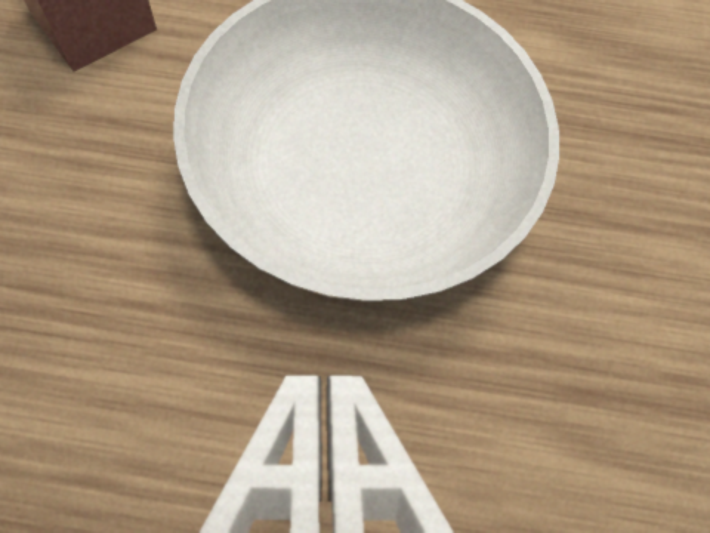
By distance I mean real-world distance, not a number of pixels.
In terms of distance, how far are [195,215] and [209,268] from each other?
0.019 metres

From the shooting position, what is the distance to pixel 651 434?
18.1cm

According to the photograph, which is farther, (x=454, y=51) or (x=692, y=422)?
(x=454, y=51)

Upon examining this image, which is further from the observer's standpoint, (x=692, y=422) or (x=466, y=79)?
(x=466, y=79)

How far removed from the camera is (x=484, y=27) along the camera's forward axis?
19.9 cm

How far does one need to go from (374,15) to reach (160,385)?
13.7cm

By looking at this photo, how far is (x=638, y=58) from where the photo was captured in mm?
234

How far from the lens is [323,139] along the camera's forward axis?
205mm

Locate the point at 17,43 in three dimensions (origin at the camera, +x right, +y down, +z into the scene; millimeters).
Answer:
(-119, -79, 215)

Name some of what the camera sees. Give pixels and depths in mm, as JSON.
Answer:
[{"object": "bowl", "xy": [367, 142], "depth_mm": 206}]

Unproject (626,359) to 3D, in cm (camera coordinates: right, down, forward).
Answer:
(8.0, 2.7, 18.9)

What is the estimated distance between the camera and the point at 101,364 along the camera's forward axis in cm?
17.5

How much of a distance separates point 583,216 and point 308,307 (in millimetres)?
94

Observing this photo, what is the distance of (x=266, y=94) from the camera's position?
205 millimetres

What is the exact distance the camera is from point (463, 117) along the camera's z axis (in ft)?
0.685

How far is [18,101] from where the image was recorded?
0.206m

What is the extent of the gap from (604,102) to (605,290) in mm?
72
